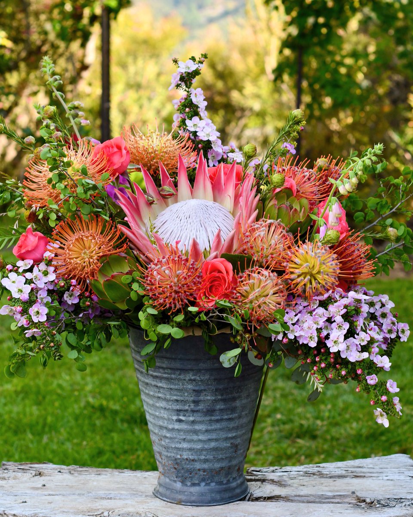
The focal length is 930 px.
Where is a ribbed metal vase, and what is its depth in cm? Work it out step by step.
Pixel: (198, 420)
Edges: (185, 338), (210, 506)
Size in pixels = sqrt((210 - 185)^2 + (506 - 338)^2) = 170 px
Physical size: about 24.4 cm
Depth = focal length * physical size / size in pixels = 930 * 24.4 / 170 = 133.5 cm
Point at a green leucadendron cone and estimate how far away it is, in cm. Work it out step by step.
Pixel: (116, 282)
Edges: (116, 255), (116, 309)
Size in pixels = 309 - 255 = 54 px
Physical size: about 7.3 cm
Depth = focal length * physical size / size in pixels = 930 * 7.3 / 54 = 125.7 cm
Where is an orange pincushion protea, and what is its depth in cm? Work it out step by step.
Pixel: (77, 160)
Edges: (23, 192), (104, 155)
Size in pixels = sqrt((104 - 23)^2 + (192 - 155)^2) = 89 px
Physical size: about 12.6 cm
Depth = focal length * physical size / size in pixels = 930 * 12.6 / 89 = 131.7 cm
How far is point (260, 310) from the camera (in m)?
1.210
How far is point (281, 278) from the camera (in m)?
1.236
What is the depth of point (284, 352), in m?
1.285
